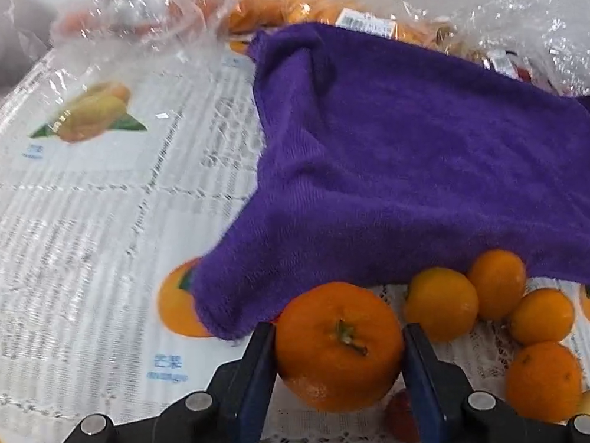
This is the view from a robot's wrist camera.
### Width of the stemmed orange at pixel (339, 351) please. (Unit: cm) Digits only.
3.8

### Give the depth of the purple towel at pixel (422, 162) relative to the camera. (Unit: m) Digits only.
0.235

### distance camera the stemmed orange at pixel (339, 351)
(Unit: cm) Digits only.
9.8

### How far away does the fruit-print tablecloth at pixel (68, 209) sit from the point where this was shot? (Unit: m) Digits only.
0.155

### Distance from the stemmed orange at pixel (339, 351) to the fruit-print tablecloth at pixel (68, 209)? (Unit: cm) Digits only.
16.3

